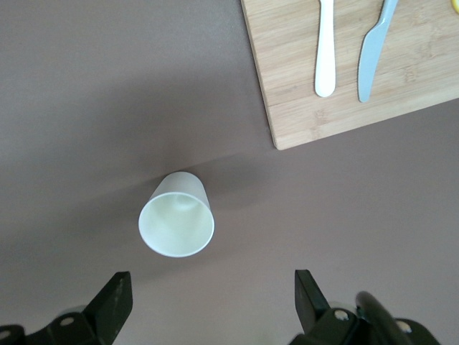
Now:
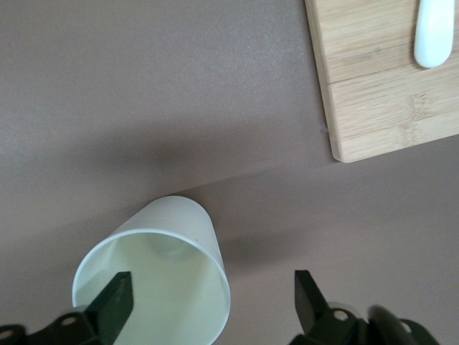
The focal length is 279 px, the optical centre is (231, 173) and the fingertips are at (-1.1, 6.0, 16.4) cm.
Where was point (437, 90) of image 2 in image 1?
[330, 108]
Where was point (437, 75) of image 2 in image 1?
[330, 99]
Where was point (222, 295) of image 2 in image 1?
[210, 223]
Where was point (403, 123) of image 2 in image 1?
[312, 126]
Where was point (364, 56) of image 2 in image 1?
[287, 90]
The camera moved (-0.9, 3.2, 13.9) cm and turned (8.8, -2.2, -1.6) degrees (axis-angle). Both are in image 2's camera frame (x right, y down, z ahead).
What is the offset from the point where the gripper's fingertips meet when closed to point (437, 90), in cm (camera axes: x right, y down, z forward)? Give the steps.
Same point in image 1: (330, 108)
Lens distortion: small
Corrected for the turn = (330, 108) rotated by (-8.8, 2.2, 1.6) degrees = (341, 154)
Shift in x = 341 - 437 = -96 px
Pixels from centre = 341 - 231 = 110 px
Depth = (focal length · move right - pixels from centre · move ahead) / shift = (279 · (-0.9) - 110 · 13.9) / (-96) = (-251.1 - 1529) / (-96) = -1780.1 / (-96) = 18.5 cm
Right of the camera ≈ 13.9 cm
Down from the camera ≈ -5.6 cm
Offset = (right, down, depth) - fingertips = (13.9, -5.6, 18.5) - (-1.1, 6.0, 16.4) = (15.0, -11.6, 2.1) cm
Is that point where the fingertips would close? no
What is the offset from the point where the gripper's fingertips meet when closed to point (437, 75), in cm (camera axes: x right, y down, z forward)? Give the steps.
Same point in image 1: (330, 99)
Lens distortion: small
Corrected for the turn = (330, 99) rotated by (-8.8, 2.2, 1.6) degrees = (341, 146)
Shift in x = 341 - 437 = -96 px
Pixels from centre = 341 - 231 = 110 px
Depth = (focal length · move right - pixels from centre · move ahead) / shift = (279 · (-0.9) - 110 · 13.9) / (-96) = (-251.1 - 1529) / (-96) = -1780.1 / (-96) = 18.5 cm
Right of the camera ≈ 13.9 cm
Down from the camera ≈ -6.6 cm
Offset = (right, down, depth) - fingertips = (13.9, -6.6, 18.5) - (-1.1, 6.0, 16.4) = (15.0, -12.6, 2.1) cm
Is that point where the fingertips would close? no
